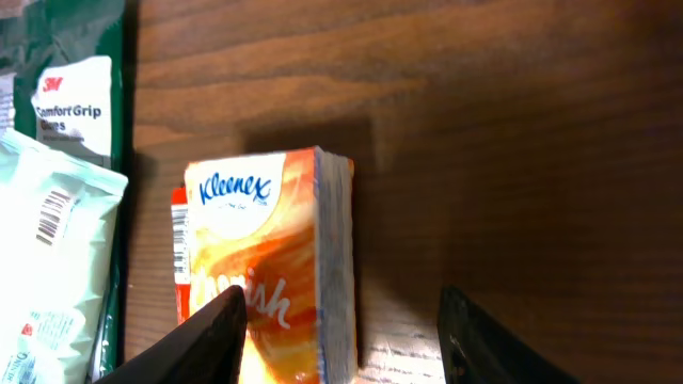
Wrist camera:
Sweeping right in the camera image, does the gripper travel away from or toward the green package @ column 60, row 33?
away from
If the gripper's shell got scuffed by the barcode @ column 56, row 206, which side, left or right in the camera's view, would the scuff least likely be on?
right
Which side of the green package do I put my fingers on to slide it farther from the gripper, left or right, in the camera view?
right
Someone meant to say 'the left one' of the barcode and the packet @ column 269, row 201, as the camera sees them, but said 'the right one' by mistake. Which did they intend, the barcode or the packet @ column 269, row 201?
the barcode
